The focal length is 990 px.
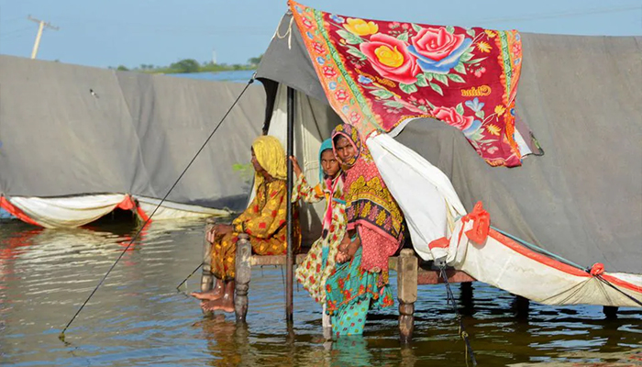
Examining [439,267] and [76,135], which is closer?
[439,267]

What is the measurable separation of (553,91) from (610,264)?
1.40 meters

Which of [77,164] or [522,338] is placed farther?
[77,164]

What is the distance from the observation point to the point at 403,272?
620 centimetres

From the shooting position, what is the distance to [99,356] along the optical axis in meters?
6.50

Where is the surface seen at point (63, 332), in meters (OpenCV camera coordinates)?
(-1.88, 1.09, 7.25)

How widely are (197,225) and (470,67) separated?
8334 millimetres

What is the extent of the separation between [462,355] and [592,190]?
1.50 metres

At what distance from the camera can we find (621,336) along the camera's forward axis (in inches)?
271

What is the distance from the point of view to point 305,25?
684 centimetres

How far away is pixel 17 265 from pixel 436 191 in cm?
615

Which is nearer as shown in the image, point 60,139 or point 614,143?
point 614,143

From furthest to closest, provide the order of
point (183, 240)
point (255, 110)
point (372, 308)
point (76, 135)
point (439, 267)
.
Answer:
point (255, 110), point (76, 135), point (183, 240), point (372, 308), point (439, 267)

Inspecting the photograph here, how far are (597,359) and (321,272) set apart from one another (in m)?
1.88

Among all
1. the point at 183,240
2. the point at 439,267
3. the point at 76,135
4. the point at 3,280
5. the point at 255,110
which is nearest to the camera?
the point at 439,267

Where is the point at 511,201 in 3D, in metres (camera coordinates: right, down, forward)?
(1.25, 0.12, 6.52)

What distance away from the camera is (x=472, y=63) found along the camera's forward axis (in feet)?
23.5

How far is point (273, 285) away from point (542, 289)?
11.4 ft

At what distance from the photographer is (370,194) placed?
21.1 ft

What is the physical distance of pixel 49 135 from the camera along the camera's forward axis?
49.6 feet

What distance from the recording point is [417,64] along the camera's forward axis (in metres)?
7.10

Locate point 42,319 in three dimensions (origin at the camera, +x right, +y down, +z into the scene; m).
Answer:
(-2.19, 1.07, 7.84)

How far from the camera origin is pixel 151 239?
43.3 feet
